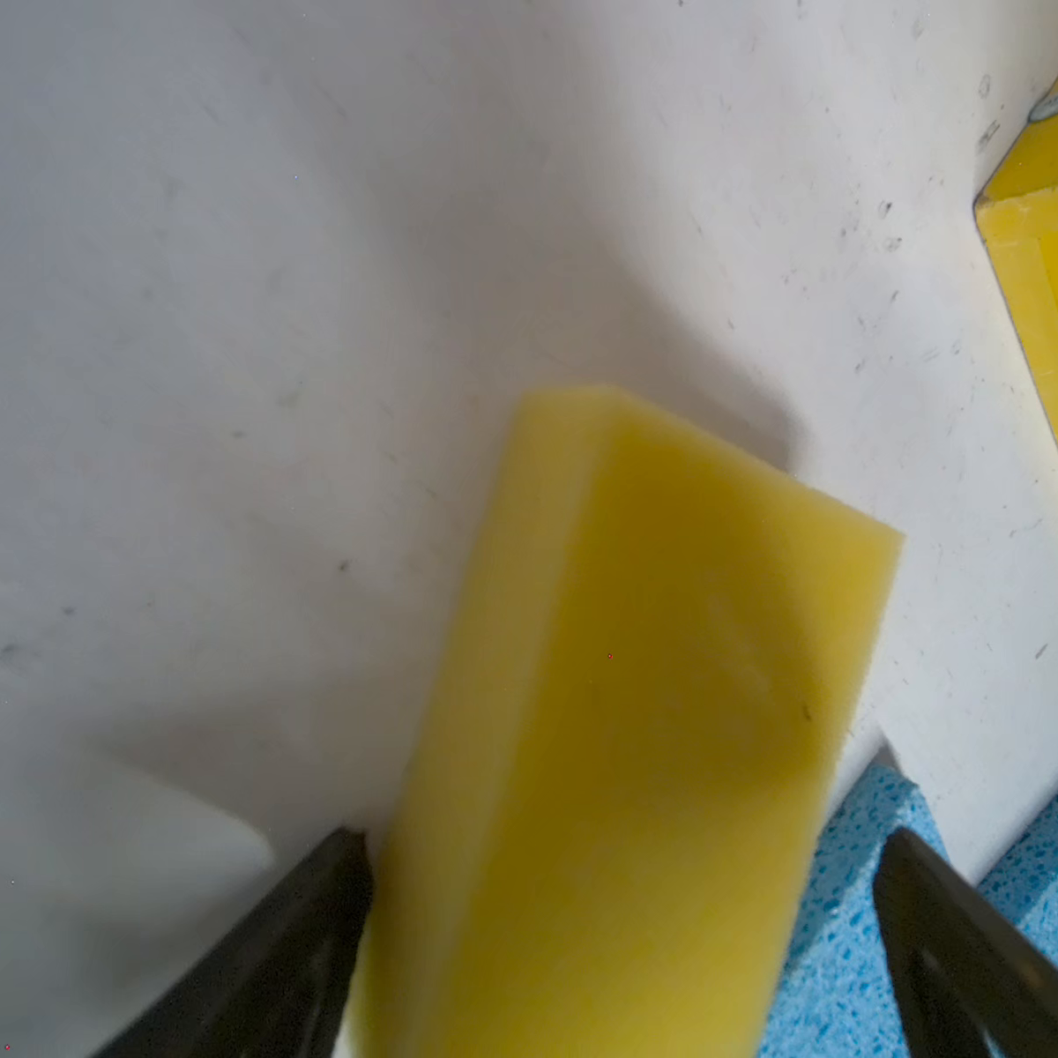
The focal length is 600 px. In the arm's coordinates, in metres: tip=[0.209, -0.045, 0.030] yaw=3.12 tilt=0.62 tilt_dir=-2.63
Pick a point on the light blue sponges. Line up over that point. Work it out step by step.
Light blue sponges: at (853, 918)
Where the gripper would land: (611, 860)
Gap right in the picture ≈ 0.077 m
Gap up in the picture ≈ -0.053 m
Picture right, in the arm's axes = (cos(yaw), sin(yaw)) = (cos(3.12), sin(3.12)) = (-1.000, 0.022)
Picture up, in the arm's axes = (-sin(yaw), cos(yaw)) = (-0.022, -1.000)
Move = gap right · picture right + gap up · picture up = 0.077 · (-1.000, 0.022) + (-0.053) · (-0.022, -1.000) = (-0.076, 0.055) m
New position = tip + move = (0.209, -0.045) + (-0.076, 0.055) = (0.133, 0.010) m
Distance to move = √((-0.076)² + 0.055²) = 0.094 m
Already lined up (within 0.02 m)? 0.094 ≥ 0.02, so no
